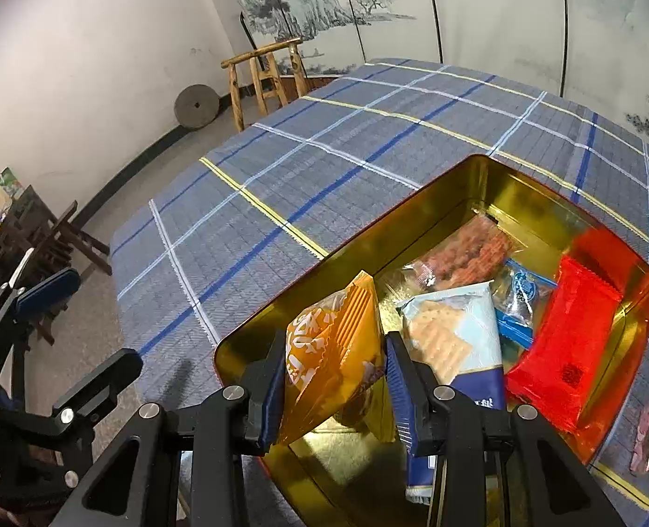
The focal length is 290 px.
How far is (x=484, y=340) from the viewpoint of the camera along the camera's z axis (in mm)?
132

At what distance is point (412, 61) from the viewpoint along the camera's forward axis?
1.630ft

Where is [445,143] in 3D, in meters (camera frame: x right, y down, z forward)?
(0.134, -0.136, 0.282)

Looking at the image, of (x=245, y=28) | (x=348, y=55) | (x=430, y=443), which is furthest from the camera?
(x=245, y=28)

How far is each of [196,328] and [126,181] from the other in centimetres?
304.4

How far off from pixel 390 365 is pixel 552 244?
0.172 m

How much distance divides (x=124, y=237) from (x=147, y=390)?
0.264m

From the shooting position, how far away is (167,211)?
0.355 m

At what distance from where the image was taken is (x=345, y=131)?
0.347m

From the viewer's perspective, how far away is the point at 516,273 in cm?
15.2

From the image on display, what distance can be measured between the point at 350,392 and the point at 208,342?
0.496 ft

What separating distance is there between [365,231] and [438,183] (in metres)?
0.065

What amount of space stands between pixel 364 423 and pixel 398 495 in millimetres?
50

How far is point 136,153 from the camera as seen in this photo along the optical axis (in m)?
2.335

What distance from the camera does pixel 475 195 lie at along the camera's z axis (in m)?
0.206

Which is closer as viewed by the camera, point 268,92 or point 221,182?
point 221,182

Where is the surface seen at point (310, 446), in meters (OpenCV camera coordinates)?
(-0.010, 0.108, 0.146)

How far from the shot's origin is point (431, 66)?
18.06 inches

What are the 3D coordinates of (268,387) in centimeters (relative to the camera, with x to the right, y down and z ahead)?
(-1.8, 3.8, 8.2)

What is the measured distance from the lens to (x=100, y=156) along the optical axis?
6.784 feet

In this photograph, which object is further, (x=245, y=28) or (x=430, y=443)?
(x=245, y=28)

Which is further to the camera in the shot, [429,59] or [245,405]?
[429,59]

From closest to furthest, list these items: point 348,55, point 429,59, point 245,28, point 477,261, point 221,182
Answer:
point 477,261 → point 221,182 → point 429,59 → point 348,55 → point 245,28
